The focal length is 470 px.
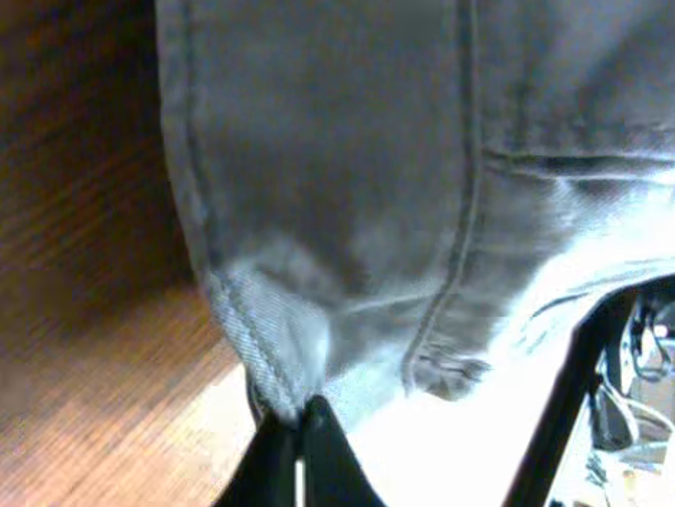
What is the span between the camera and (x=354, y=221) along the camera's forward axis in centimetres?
11.3

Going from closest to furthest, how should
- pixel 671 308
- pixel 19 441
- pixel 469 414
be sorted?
pixel 19 441 < pixel 469 414 < pixel 671 308

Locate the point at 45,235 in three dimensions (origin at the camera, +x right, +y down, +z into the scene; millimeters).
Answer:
(-57, -4, 87)

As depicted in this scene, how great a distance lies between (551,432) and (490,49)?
12.55 inches

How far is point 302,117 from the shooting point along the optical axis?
0.10 meters

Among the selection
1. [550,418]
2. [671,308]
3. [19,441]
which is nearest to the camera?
[19,441]

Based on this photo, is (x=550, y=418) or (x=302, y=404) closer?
(x=302, y=404)

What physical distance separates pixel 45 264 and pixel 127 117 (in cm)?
3.5

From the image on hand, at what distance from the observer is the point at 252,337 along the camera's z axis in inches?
3.88

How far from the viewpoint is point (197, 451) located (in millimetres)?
120

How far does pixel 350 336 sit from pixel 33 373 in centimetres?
7.5

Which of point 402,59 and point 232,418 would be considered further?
point 232,418

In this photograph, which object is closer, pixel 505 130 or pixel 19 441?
pixel 19 441

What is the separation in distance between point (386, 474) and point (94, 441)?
12.5 cm

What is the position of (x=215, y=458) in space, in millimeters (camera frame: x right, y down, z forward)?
(-34, 56, 125)

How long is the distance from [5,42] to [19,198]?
28 mm

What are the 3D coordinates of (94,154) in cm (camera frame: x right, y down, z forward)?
(-5.0, -2.0, 9.2)

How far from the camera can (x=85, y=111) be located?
9.0 centimetres

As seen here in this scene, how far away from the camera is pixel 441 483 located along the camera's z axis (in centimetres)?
22.8

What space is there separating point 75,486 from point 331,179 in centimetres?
8.8

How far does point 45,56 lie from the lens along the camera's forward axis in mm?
83

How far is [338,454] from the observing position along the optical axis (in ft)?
0.22

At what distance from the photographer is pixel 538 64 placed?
0.11 m
